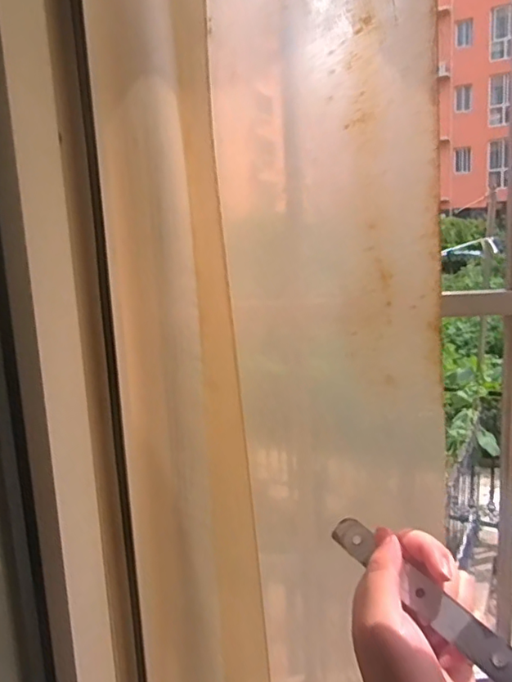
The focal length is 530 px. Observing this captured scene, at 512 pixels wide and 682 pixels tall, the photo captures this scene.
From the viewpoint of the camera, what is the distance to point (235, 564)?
46.1 cm

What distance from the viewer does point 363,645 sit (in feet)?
1.052

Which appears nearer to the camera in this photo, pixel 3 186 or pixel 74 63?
pixel 3 186

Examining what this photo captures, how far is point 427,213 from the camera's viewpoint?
32.3 cm

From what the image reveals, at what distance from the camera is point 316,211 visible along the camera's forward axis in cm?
37.0

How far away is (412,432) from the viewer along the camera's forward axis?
1.190 ft

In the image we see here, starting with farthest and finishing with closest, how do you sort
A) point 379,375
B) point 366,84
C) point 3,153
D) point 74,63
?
point 74,63
point 379,375
point 366,84
point 3,153

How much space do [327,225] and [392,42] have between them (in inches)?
4.71

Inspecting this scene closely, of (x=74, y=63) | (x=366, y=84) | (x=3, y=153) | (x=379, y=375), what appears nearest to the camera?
(x=3, y=153)

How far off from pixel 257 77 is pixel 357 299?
0.173 m

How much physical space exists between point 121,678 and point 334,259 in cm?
43.5

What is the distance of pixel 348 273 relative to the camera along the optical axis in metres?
0.371

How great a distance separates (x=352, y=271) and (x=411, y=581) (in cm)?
20.4

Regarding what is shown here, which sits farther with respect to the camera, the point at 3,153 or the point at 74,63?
the point at 74,63

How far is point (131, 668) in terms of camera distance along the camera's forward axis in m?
0.520

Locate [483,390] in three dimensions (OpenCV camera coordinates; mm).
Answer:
(247, 53, 575)

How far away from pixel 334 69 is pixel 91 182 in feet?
0.687

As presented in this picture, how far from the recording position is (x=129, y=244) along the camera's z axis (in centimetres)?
51.3

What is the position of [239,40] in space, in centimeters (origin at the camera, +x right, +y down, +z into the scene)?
(-1.2, -21.3, 36.7)

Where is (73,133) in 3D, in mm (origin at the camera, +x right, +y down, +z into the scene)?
(-146, -166, 420)

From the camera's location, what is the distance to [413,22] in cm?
30.9
